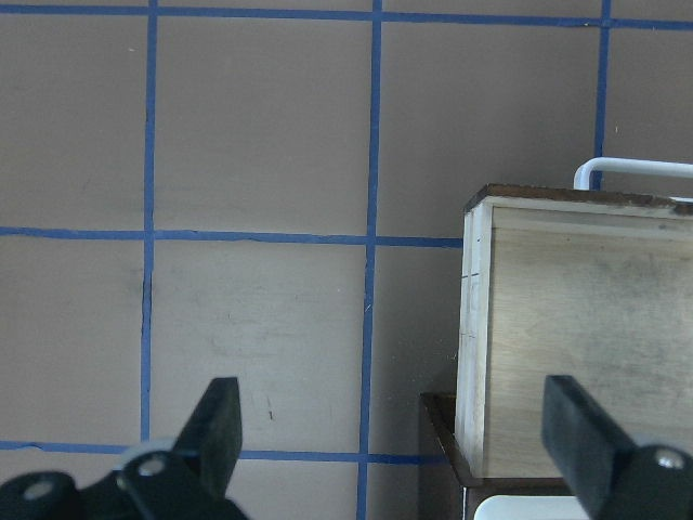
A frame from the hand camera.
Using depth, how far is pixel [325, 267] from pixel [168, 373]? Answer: 20.6 cm.
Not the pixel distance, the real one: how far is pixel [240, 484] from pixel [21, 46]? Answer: 52.9 cm.
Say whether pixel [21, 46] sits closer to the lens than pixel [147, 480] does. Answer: Nope.
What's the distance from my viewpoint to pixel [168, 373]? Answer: 54.8 cm.
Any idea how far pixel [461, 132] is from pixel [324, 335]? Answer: 26.3 cm.
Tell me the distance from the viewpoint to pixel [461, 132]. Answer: 54.1 cm.
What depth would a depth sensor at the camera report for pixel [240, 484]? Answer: 55.1 cm.
